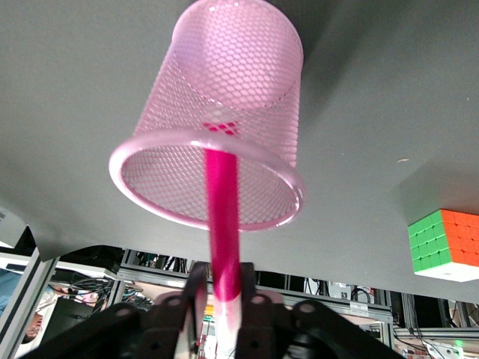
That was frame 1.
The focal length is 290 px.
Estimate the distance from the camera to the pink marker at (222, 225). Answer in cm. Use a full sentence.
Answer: The depth of the pink marker at (222, 225) is 12.5 centimeters.
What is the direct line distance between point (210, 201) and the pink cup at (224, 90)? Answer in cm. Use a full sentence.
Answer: Point (210, 201) and the pink cup at (224, 90) sit about 4.5 centimeters from each other.
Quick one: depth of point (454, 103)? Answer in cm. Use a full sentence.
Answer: Looking through the camera, point (454, 103) is about 18.9 centimeters away.
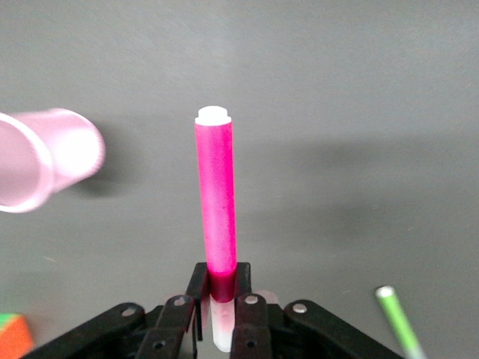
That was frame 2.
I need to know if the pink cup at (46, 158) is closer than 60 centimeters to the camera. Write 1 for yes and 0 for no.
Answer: 1
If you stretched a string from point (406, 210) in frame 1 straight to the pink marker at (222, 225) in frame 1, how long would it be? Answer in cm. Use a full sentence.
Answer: distance from point (406, 210) in frame 1 to the pink marker at (222, 225) in frame 1 is roughly 28.0 centimeters
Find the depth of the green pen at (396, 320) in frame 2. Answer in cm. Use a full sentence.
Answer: The camera depth at the green pen at (396, 320) in frame 2 is 37.3 centimeters.
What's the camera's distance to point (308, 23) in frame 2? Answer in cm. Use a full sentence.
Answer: By my estimate, point (308, 23) in frame 2 is 28.8 centimeters from the camera.
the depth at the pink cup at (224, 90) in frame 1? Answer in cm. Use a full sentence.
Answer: The pink cup at (224, 90) in frame 1 lies at roughly 11.6 centimeters from the camera.
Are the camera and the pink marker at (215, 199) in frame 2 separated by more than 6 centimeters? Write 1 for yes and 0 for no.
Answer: 1
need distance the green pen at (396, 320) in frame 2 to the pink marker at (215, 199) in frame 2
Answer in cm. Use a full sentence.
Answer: The green pen at (396, 320) in frame 2 and the pink marker at (215, 199) in frame 2 are 37.1 centimeters apart.
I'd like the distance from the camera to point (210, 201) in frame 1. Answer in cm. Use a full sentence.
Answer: The range from the camera to point (210, 201) in frame 1 is 12.2 centimeters.
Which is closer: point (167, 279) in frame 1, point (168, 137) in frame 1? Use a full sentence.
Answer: When point (167, 279) in frame 1 and point (168, 137) in frame 1 are compared by distance to the camera, the closer is point (168, 137) in frame 1.
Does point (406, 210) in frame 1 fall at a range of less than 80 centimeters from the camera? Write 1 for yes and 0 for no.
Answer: 1
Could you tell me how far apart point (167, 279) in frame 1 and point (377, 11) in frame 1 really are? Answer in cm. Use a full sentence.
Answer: Going straight from point (167, 279) in frame 1 to point (377, 11) in frame 1 covers 123.8 centimeters.
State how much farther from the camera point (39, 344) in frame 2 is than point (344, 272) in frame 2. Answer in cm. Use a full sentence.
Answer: Behind point (344, 272) in frame 2, at a greater camera distance, sits point (39, 344) in frame 2, by 6.6 centimeters.
